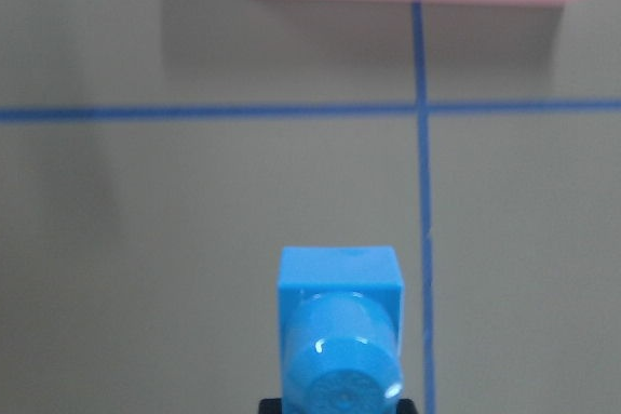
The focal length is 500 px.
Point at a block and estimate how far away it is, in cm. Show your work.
Location: (338, 294)
Edge pixels: (280, 330), (400, 330)
Span in pixels = 400 - 280 = 120 px
Actual span ≈ 3.8 cm
Depth = focal length × actual span / span in pixels = 500 × 3.8 / 120 = 15.8 cm
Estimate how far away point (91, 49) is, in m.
0.372
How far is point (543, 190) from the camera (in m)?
0.449
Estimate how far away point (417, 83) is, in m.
0.425
